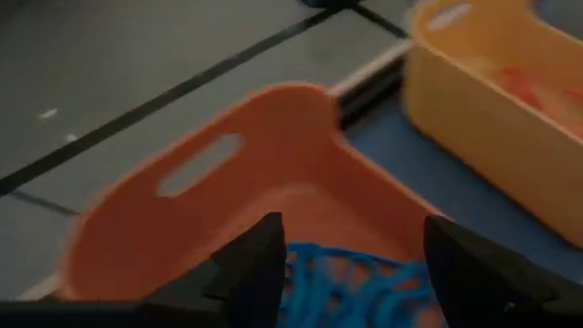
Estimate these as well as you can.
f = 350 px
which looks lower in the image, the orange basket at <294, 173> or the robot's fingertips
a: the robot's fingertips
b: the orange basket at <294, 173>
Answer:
a
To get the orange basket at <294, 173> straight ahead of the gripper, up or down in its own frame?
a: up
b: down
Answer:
b
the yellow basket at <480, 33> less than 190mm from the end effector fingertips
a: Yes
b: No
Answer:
b
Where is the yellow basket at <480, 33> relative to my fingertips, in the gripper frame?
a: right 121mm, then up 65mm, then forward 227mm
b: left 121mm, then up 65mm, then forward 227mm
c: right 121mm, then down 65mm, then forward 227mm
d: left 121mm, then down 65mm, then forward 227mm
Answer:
a
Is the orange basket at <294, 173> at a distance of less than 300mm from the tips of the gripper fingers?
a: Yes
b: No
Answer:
a
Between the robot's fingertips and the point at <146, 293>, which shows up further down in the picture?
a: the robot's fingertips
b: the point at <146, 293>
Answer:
b
